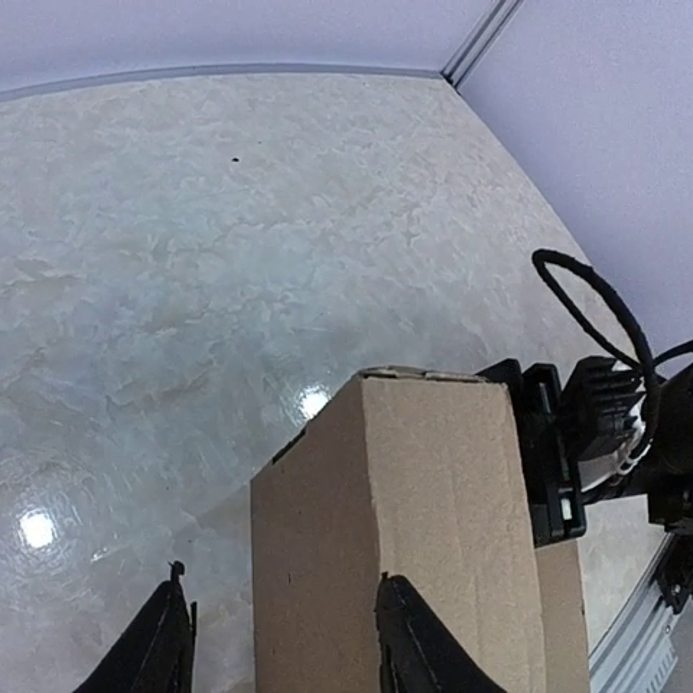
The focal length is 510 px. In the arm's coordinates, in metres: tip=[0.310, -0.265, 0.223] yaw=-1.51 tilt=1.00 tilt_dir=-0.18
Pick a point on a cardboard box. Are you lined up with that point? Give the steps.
Cardboard box: pixel (399, 482)
Going straight down, the gripper lands at: (157, 600)
Gap right in the image: about 0.052 m
Gap up in the image: about 0.035 m
Image right, in the arm's axes = (cos(yaw), sin(yaw)) = (cos(-1.51), sin(-1.51)) = (0.061, -0.998)
Image up, in the arm's axes = (-sin(yaw), cos(yaw)) = (0.998, 0.061)
Move = gap right * image right + gap up * image up = 0.052 * (0.061, -0.998) + 0.035 * (0.998, 0.061) = (0.038, -0.050) m
Target = tip + move = (0.310, -0.265) + (0.038, -0.050) = (0.348, -0.315) m
Distance to move = sqrt(0.038^2 + (-0.050)^2) = 0.063 m
Lined up (within 0.02 m)? 0.063 >= 0.02, so no
